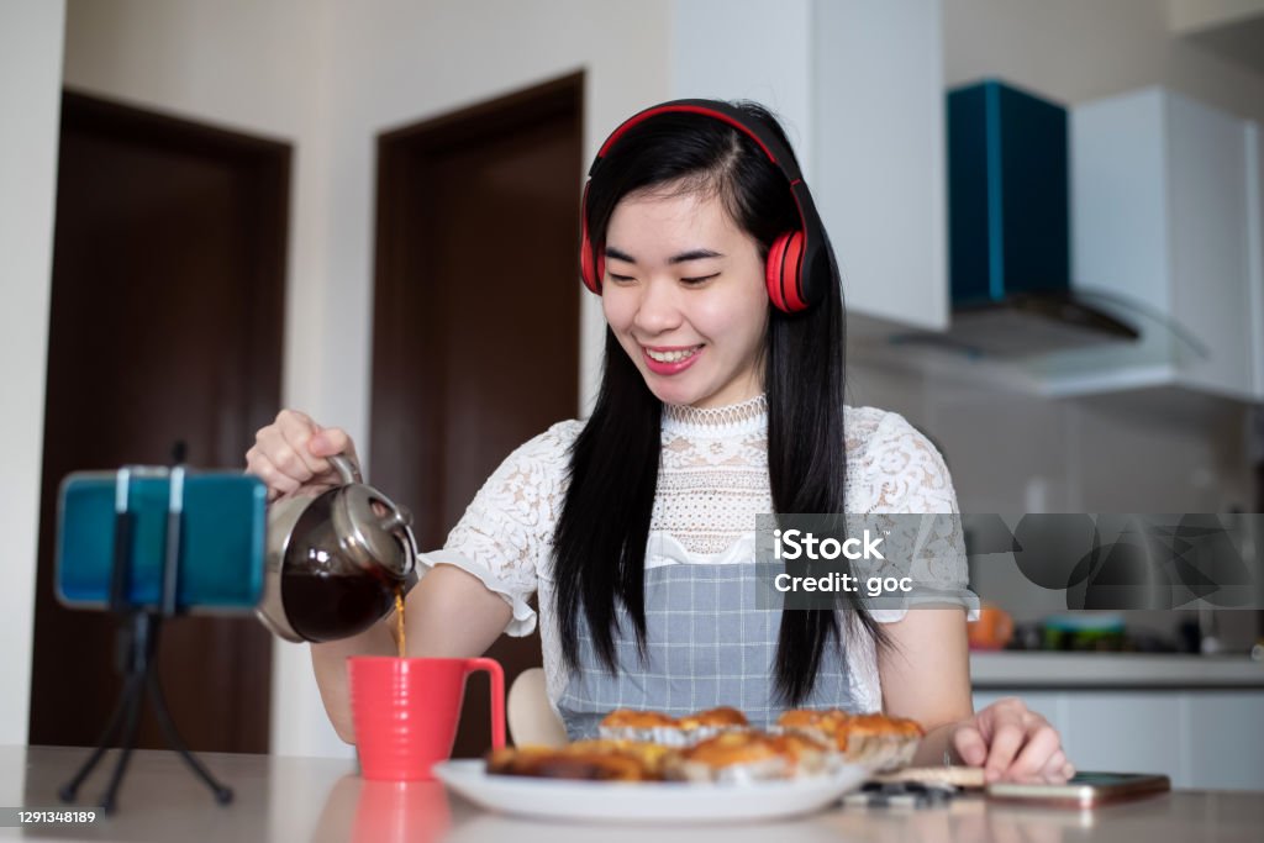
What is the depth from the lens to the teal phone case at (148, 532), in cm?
72.1
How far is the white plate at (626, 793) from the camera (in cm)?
70.7
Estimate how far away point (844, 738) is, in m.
0.872
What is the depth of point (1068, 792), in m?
0.873
